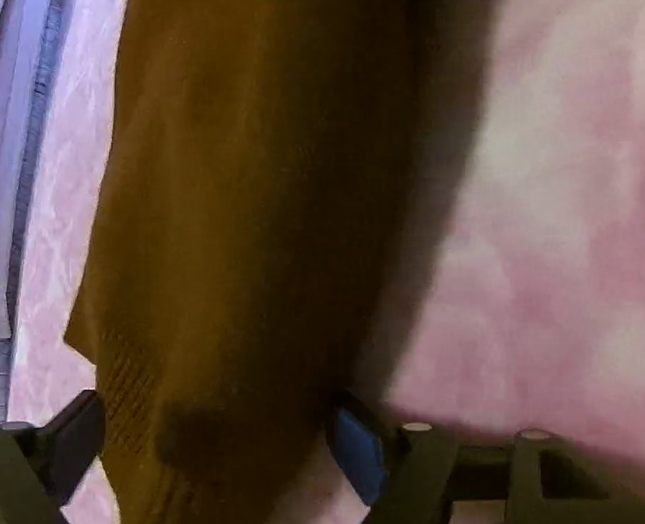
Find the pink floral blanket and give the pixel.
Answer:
[590,170]

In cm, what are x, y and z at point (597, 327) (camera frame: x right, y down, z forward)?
(6.8, 1.5, 11.9)

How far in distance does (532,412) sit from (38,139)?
81.3 cm

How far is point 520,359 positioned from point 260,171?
0.286ft

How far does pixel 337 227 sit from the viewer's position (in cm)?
15.0

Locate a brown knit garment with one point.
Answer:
(262, 155)

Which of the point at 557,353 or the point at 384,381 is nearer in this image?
the point at 557,353

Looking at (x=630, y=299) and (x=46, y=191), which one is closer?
(x=630, y=299)

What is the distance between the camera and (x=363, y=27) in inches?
5.63

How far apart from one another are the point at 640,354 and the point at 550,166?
0.179 feet

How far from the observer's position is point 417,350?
0.530 ft

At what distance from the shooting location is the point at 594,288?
121 mm

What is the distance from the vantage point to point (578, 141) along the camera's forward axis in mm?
129

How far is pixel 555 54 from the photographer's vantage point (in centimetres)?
13.5

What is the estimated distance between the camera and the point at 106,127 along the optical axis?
0.476 metres

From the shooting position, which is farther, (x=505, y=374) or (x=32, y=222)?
(x=32, y=222)

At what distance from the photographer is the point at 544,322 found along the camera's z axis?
5.15 inches

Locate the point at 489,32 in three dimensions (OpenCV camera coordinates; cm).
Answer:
(5.6, -7.2, 15.5)

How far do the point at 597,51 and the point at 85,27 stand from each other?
28.28 inches
